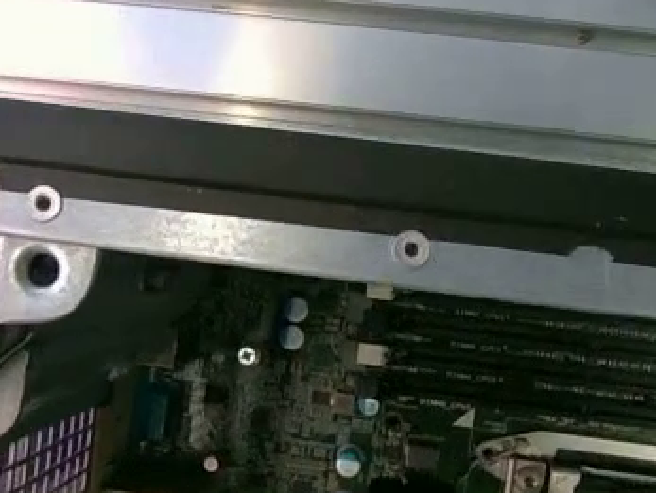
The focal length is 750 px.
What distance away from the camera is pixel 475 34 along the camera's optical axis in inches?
10.79

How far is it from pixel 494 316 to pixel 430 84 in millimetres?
89

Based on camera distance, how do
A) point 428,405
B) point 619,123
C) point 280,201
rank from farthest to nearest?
point 619,123
point 428,405
point 280,201

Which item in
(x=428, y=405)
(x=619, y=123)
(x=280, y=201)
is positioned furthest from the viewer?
(x=619, y=123)

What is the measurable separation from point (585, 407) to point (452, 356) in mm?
45

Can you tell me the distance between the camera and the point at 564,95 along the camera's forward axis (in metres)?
0.270

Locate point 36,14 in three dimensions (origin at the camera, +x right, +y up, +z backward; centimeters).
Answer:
(-10.7, 8.6, -27.7)

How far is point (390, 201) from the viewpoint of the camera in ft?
0.323

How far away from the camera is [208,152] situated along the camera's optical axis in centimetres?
10.1

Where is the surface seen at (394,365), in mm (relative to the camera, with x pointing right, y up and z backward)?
(22, -39, -245)

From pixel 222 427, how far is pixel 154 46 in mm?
140

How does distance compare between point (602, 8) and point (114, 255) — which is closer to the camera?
point (114, 255)

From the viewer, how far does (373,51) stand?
0.276 meters

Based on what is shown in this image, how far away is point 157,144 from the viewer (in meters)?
0.102

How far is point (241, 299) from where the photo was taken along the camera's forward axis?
10.05 inches

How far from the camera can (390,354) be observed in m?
0.236

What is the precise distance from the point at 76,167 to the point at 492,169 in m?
0.056

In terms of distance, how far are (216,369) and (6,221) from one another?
6.18 inches

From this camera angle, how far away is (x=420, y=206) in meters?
0.098

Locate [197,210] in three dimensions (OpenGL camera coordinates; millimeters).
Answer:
(-17, 5, -102)

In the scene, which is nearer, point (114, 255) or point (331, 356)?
point (114, 255)

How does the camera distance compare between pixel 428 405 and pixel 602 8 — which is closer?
pixel 428 405

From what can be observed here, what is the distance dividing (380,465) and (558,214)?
6.69 inches
